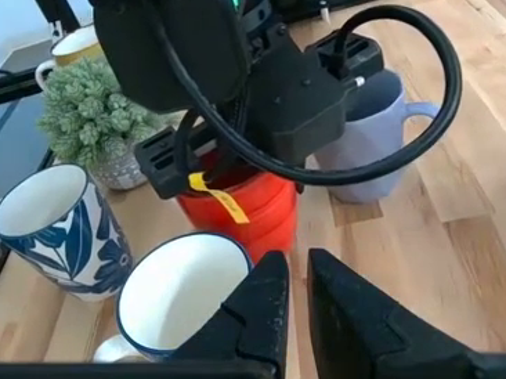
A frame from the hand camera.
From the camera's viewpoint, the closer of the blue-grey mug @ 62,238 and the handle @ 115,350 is the handle.
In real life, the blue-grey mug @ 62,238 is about 126 millimetres long.
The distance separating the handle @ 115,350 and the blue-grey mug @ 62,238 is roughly 128 millimetres.
